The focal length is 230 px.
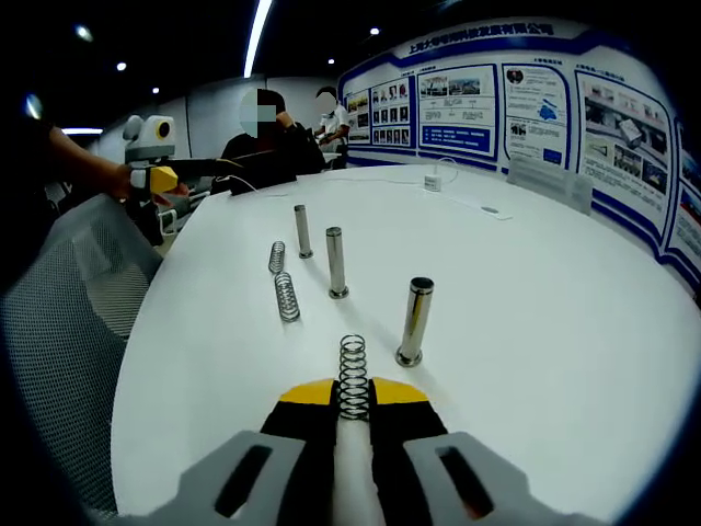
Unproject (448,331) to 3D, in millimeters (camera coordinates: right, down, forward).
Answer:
(67, 43, 152)

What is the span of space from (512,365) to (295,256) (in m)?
0.235

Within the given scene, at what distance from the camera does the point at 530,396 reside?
96 mm

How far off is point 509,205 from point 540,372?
1.612 feet

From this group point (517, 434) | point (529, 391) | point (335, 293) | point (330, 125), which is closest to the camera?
point (517, 434)

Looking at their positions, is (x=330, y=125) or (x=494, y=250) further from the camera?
(x=330, y=125)

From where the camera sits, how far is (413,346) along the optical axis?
0.408 feet

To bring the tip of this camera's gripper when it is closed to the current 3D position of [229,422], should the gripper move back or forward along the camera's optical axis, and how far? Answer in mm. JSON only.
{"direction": "back", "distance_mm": 30}

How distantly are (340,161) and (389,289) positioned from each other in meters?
2.615

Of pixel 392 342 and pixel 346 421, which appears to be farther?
pixel 392 342

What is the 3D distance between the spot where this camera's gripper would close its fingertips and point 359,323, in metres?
0.046

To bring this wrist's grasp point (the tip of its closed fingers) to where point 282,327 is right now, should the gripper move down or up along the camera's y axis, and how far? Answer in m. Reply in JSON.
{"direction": "up", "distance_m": 0.021}

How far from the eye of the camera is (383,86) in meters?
2.677

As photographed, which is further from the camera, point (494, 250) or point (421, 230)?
point (421, 230)

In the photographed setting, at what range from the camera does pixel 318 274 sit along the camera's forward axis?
224 millimetres

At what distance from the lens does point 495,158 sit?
68.85 inches

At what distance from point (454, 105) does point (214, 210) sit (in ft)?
8.559

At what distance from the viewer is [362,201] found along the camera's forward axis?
0.450 meters

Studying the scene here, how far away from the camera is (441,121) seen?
2123mm

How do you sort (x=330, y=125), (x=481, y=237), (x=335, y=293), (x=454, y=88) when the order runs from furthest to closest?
1. (x=330, y=125)
2. (x=454, y=88)
3. (x=481, y=237)
4. (x=335, y=293)

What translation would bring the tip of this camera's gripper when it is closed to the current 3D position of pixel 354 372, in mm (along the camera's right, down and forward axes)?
(-4, -2, 3)

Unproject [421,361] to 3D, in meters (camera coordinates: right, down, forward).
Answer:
(0.042, 0.056, 0.133)

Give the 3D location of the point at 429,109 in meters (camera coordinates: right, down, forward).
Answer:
(0.915, -1.975, 2.188)

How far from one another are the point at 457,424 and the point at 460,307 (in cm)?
10.0

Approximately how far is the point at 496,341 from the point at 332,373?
0.117m

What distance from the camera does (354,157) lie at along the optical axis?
4239 mm

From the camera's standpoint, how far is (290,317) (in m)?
0.166
